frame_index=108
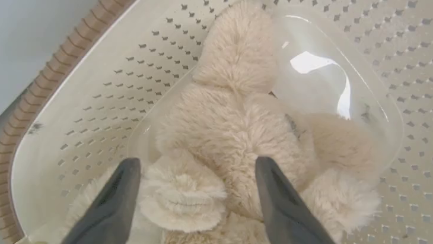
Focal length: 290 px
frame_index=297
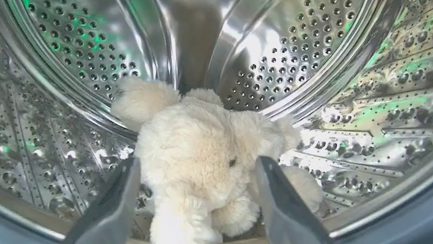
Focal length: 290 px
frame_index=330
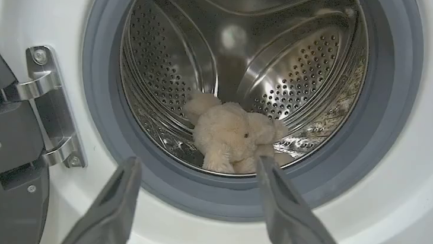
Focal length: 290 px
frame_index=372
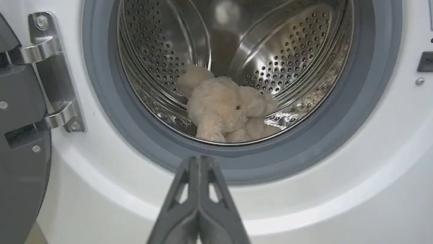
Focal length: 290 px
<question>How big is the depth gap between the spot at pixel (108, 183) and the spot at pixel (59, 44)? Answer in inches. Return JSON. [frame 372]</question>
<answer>{"estimate_in": 3}</answer>
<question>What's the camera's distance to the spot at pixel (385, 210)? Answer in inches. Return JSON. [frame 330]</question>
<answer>{"estimate_in": 14}</answer>
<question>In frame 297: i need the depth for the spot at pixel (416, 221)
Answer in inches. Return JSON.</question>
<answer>{"estimate_in": 6}</answer>
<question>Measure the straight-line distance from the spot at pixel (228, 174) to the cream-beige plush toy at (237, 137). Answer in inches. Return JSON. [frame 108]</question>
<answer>{"estimate_in": 1}</answer>
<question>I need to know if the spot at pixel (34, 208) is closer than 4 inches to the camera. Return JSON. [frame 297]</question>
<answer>{"estimate": false}</answer>
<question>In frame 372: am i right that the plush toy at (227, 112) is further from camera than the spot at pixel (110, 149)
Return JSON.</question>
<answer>{"estimate": true}</answer>
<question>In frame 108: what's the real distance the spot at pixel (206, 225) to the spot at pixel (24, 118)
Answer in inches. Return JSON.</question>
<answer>{"estimate_in": 5}</answer>
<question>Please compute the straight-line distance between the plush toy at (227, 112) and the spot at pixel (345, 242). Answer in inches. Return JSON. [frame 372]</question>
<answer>{"estimate_in": 11}</answer>
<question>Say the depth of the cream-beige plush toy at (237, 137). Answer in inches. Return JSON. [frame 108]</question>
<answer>{"estimate_in": 7}</answer>
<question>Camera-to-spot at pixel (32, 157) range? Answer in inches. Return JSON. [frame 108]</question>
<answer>{"estimate_in": 8}</answer>
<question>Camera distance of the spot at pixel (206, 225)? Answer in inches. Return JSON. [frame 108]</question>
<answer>{"estimate_in": 6}</answer>
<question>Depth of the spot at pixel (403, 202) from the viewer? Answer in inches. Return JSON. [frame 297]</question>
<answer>{"estimate_in": 7}</answer>
